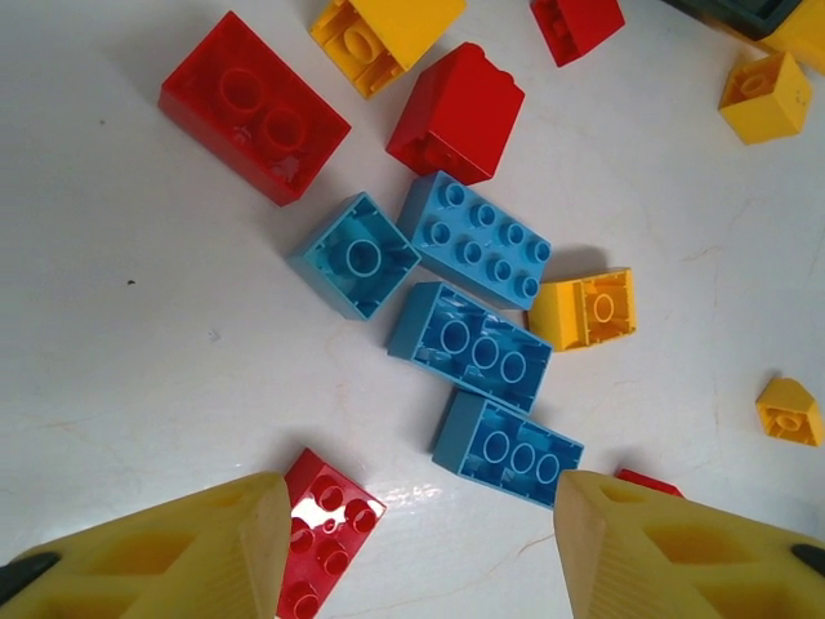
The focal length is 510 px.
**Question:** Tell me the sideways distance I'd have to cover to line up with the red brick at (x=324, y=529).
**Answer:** 3.2 cm left

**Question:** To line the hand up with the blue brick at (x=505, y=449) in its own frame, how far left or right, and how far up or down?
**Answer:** 3.5 cm right / 6.9 cm down

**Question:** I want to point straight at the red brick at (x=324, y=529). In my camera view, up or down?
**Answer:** down

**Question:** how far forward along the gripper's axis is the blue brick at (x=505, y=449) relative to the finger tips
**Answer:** about 9.2 cm

